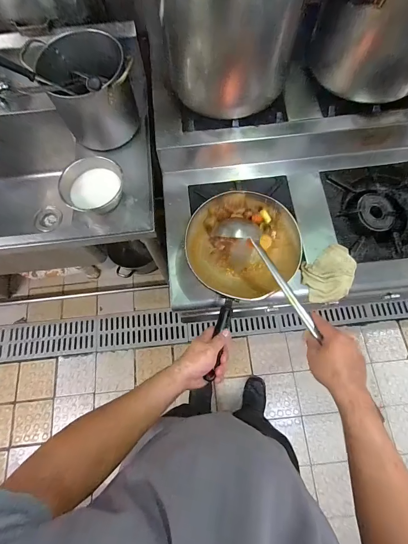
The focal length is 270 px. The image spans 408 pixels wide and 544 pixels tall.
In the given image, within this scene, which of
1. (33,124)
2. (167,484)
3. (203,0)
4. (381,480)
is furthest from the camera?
(33,124)

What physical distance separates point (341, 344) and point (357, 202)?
56.7 centimetres

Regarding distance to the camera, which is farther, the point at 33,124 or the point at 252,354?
the point at 252,354

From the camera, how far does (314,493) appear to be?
123.6cm

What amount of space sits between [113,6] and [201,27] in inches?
16.56

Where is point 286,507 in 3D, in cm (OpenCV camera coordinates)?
(8.5, 24.2, 28.0)

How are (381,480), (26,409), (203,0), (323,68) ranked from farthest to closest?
(26,409) > (323,68) > (203,0) > (381,480)

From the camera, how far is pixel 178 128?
778 millimetres

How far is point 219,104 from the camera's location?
0.76 m

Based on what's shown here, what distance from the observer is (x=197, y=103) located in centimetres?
76.4

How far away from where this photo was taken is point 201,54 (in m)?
0.66

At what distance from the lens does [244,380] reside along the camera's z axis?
55.94 inches

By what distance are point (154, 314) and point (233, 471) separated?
126.6 centimetres

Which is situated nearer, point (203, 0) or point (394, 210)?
point (203, 0)

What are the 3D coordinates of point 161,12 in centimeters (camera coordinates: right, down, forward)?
(-9.6, -57.9, 61.0)

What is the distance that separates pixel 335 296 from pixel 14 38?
1157 mm

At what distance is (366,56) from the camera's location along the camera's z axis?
704 millimetres

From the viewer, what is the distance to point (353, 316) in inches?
58.43

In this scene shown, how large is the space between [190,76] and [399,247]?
2.396 feet

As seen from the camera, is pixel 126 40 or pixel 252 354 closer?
pixel 126 40

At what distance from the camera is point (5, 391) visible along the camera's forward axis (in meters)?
1.41

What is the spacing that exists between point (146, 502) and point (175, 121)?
833 mm

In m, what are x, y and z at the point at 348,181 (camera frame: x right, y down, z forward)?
(0.448, -0.281, 0.850)
